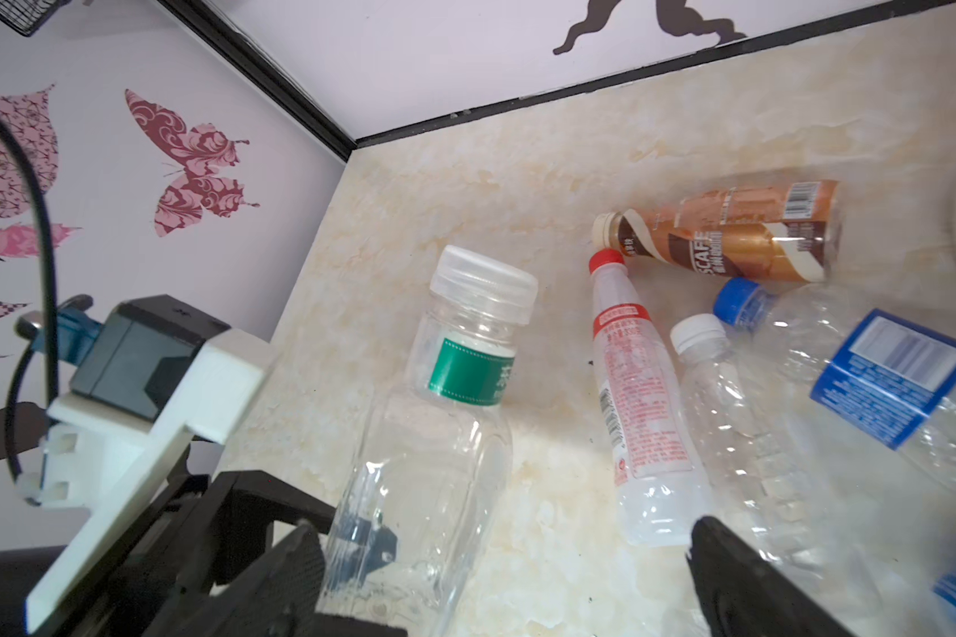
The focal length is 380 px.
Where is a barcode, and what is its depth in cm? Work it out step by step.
Pixel: (892, 345)
Edges: (896, 373), (917, 331)
Apparent size = √((917 − 896)² + (373 − 331)²) = 47 px
Physical size ≈ 2.3 cm
Distance from the camera = focal length × physical size / apparent size = 380 × 2.3 / 47 = 18.6 cm
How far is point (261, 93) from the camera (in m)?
0.62
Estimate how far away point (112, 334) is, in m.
0.11
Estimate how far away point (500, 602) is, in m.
0.29
